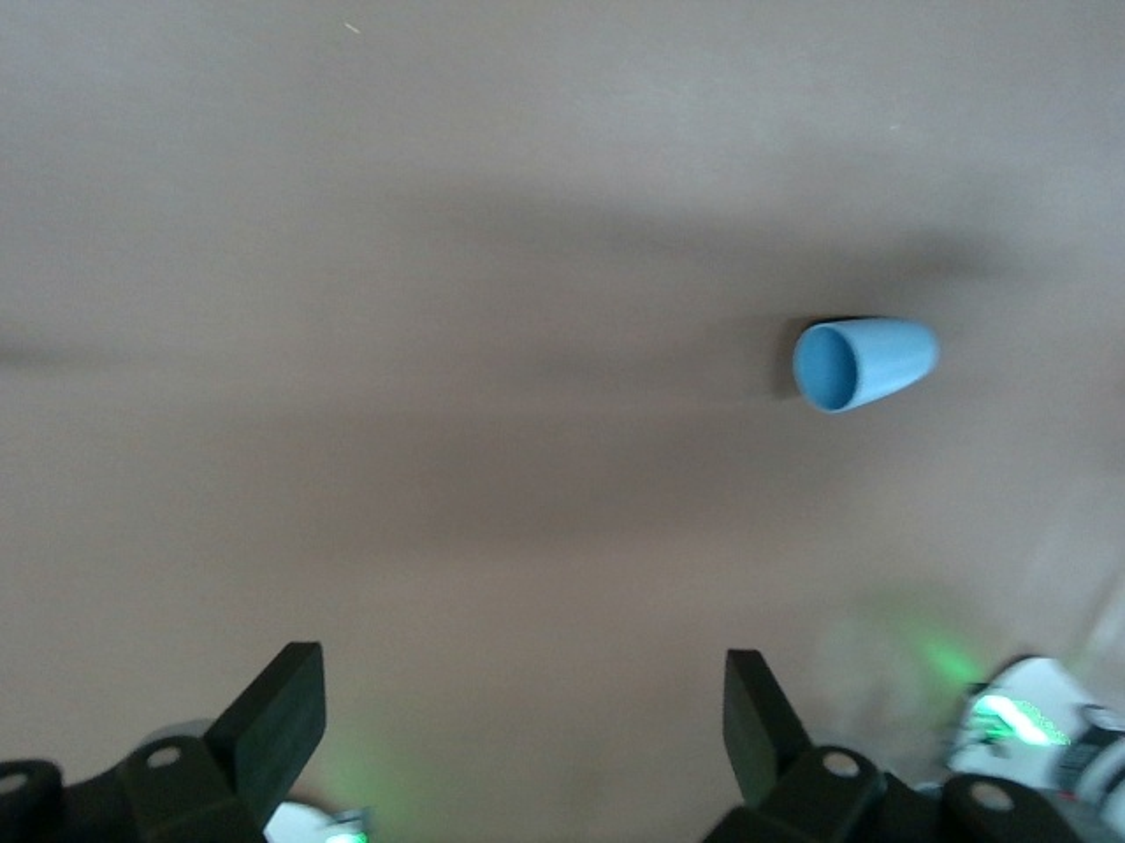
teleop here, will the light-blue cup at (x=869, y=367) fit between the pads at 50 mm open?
no
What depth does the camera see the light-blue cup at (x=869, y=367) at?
The light-blue cup at (x=869, y=367) sits about 56.1 cm away.
